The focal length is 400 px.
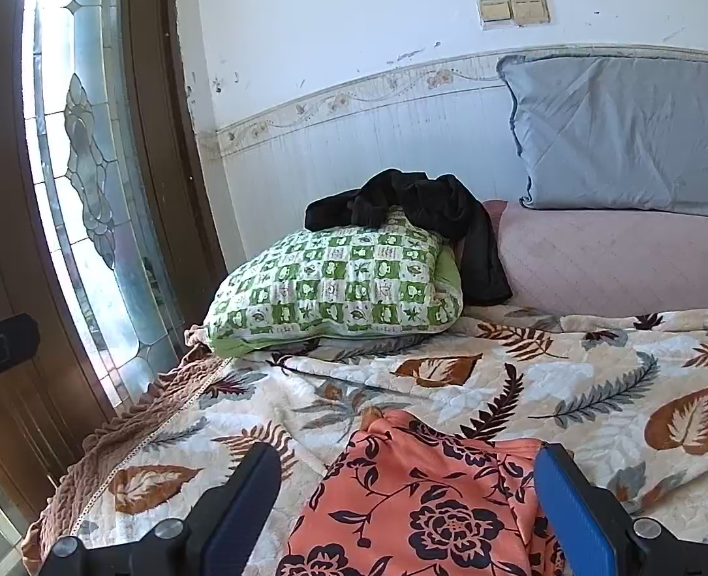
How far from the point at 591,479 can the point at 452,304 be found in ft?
1.291

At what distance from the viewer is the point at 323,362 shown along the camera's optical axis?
0.689m

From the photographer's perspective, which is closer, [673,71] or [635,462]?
[635,462]

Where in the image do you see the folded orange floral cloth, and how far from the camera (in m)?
(430, 548), 0.269 m

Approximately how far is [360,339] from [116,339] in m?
0.755

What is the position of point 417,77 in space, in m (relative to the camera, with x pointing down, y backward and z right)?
(-0.563, -0.950, 0.151)

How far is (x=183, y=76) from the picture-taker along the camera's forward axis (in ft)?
3.832

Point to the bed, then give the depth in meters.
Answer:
[690, 371], 0.441 meters

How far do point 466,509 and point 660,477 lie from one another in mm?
242

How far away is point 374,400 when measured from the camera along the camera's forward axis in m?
0.587

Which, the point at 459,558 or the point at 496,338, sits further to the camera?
the point at 496,338

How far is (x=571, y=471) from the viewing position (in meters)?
0.087

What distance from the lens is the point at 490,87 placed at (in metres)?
0.872

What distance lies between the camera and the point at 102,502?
1.438ft

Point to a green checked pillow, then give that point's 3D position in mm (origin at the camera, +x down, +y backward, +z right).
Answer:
(331, 287), at (-2, -716, -41)

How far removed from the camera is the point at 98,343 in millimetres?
955

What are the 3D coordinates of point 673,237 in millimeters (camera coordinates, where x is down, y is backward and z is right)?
(-119, -585, 600)

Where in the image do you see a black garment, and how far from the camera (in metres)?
(415,216), 0.814 metres

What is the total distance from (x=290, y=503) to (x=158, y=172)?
43.76 inches

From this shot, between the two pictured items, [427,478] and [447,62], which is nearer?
[427,478]

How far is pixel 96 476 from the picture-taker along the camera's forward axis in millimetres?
499
